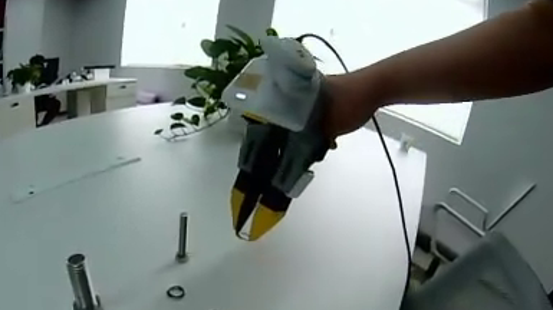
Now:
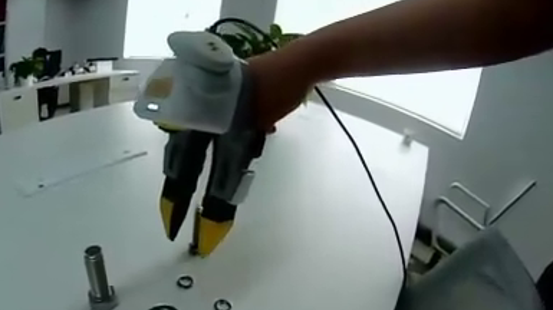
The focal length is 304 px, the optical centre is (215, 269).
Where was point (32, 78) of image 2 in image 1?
[29, 85]
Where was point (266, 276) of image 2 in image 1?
[261, 285]
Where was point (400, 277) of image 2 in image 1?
[402, 285]
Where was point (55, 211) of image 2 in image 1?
[44, 218]
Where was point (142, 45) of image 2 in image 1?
[140, 53]
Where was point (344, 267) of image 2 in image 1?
[343, 276]
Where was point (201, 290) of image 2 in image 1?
[193, 301]
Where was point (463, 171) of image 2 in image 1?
[461, 176]
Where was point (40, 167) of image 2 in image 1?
[32, 173]
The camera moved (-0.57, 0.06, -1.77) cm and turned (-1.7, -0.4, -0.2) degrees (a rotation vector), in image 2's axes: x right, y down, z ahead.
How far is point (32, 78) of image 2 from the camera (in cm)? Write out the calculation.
Same point in image 1: (29, 85)
Lens distortion: too large to triangulate
Depth by eye ~ 245.7 cm
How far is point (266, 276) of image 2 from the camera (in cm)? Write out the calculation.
Same point in image 1: (261, 285)
Lens distortion: small
With the camera's turn undone = (261, 285) rotated by (1.7, 0.4, 0.2) degrees = (263, 276)
Parallax in x = 263 - 266 = -3 px, too small to triangulate
Depth by eye ~ 35.4 cm
